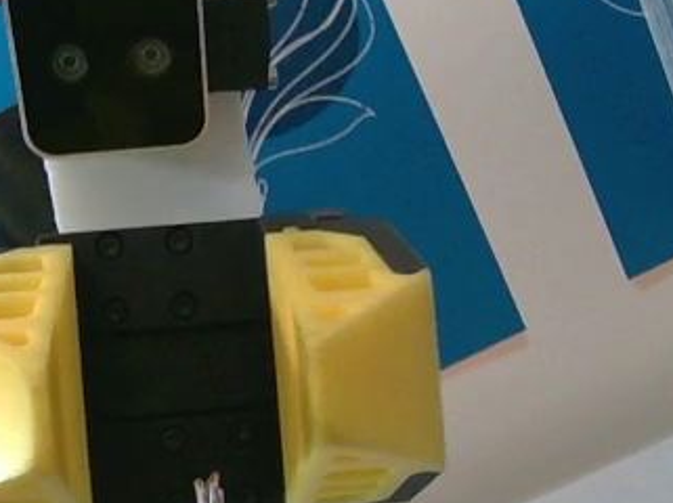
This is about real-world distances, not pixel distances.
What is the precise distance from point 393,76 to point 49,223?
564mm

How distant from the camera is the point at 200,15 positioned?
7.12 inches

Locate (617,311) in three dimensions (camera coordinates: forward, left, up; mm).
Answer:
(853, -270, -60)

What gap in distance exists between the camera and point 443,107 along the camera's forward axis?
79.0cm

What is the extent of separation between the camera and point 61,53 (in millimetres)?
176

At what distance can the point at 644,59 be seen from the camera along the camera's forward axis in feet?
2.673

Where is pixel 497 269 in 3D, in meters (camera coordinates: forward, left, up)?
(0.824, -0.151, -0.018)

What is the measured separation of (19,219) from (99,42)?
94 millimetres

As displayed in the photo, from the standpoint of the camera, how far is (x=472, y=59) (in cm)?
78.7

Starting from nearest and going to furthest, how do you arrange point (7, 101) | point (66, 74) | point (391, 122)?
point (66, 74), point (7, 101), point (391, 122)

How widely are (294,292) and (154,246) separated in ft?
0.190

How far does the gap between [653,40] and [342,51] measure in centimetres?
28.3

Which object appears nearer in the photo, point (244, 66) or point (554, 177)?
point (244, 66)

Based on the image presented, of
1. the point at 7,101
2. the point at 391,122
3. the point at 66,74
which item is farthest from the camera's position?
the point at 391,122

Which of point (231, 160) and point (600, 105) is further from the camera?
point (600, 105)

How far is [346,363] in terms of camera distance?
0.378ft

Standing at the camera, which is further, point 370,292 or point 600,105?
point 600,105

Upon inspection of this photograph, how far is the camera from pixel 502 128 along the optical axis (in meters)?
0.803

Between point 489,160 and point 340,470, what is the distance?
70.7cm

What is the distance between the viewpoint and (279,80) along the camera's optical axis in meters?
0.759

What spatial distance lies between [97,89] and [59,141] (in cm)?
1.5

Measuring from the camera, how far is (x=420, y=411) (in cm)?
12.7

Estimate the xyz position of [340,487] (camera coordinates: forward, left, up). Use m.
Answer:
(0.133, -0.001, -0.038)
